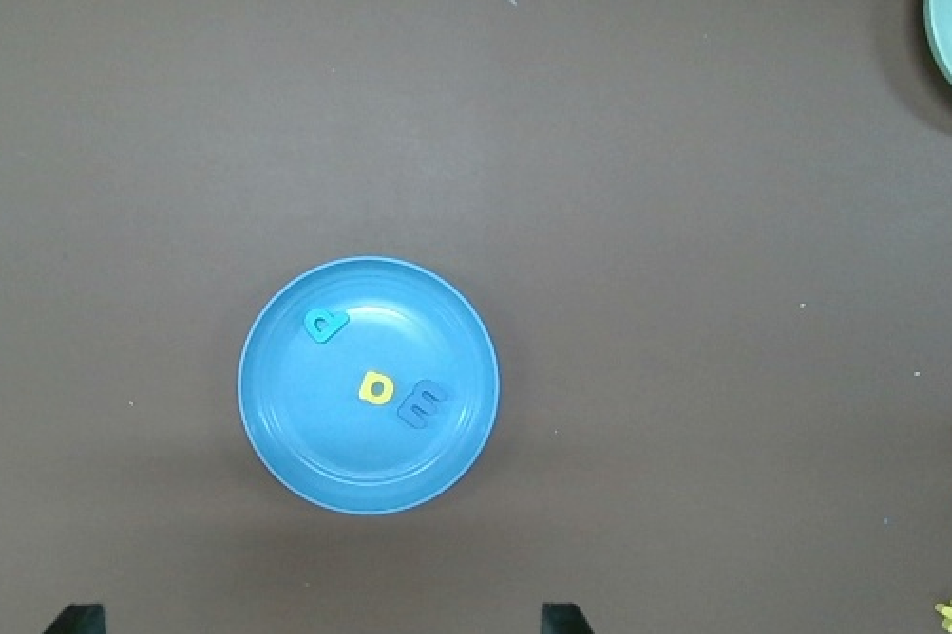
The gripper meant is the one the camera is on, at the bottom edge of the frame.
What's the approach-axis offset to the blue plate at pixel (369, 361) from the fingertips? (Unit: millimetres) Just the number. 412
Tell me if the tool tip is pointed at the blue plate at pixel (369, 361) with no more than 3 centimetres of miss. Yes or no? yes
